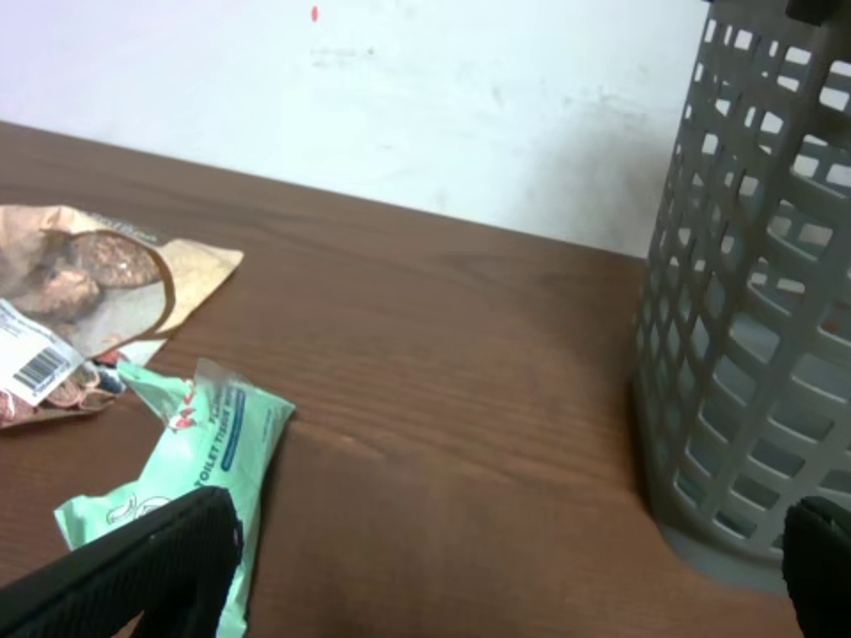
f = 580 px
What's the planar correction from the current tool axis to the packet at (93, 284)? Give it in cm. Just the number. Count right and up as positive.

[-25.8, -6.3]

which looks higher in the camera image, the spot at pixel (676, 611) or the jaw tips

the jaw tips

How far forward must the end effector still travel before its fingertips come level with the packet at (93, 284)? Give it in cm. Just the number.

25.3

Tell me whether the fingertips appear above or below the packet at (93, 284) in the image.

below

